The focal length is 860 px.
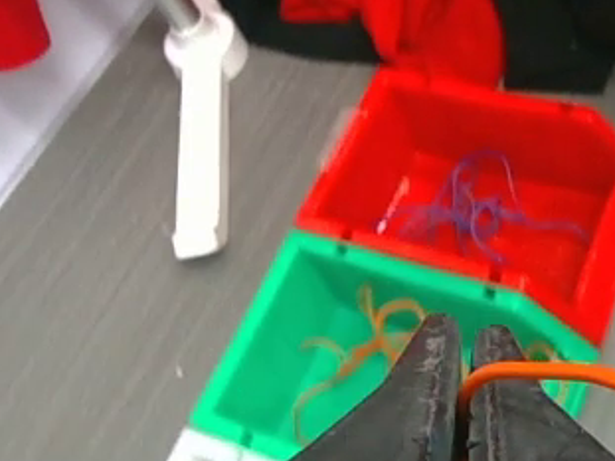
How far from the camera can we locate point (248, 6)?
682mm

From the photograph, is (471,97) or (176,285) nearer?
(471,97)

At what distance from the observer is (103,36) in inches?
29.46

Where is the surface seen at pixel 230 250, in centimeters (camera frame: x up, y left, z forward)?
(-1.4, 4.9, 60.1)

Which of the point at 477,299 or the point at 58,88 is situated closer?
the point at 477,299

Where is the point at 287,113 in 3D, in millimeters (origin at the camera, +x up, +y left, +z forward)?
(86, 11, 645)

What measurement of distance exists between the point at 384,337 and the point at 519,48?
22.5 cm

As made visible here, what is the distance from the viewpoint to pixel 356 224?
53.8 cm

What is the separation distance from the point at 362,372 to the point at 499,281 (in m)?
0.119

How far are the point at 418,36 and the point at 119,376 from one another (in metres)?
0.305

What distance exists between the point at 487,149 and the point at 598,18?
116 mm

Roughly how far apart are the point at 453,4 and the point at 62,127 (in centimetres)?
32.1

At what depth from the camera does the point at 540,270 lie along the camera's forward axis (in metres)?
0.511

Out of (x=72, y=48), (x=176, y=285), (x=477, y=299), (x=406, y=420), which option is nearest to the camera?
(x=406, y=420)

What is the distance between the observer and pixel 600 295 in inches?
17.81

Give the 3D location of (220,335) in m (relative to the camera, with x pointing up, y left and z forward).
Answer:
(-0.067, 0.052, 0.570)

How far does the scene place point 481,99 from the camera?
0.498 metres

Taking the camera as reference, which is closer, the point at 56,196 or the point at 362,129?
the point at 362,129

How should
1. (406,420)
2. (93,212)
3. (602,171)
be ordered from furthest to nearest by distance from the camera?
1. (93,212)
2. (602,171)
3. (406,420)

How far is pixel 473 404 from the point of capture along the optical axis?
10.3 cm

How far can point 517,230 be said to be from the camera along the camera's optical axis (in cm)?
52.9

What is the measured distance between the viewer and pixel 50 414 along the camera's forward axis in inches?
23.01

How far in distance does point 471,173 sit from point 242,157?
0.175 metres
